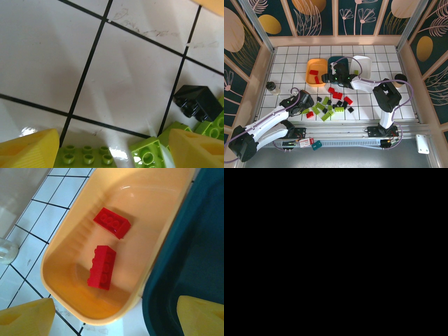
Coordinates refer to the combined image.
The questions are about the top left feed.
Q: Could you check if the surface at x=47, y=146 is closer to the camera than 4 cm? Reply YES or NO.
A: NO
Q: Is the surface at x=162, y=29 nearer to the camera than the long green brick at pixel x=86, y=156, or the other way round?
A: the long green brick at pixel x=86, y=156
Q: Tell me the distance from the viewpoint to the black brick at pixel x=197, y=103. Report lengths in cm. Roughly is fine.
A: 13 cm
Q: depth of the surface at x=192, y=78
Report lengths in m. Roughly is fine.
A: 0.16 m
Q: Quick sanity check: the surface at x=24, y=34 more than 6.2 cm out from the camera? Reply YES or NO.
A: YES
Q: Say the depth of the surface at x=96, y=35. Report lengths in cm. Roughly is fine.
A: 14 cm
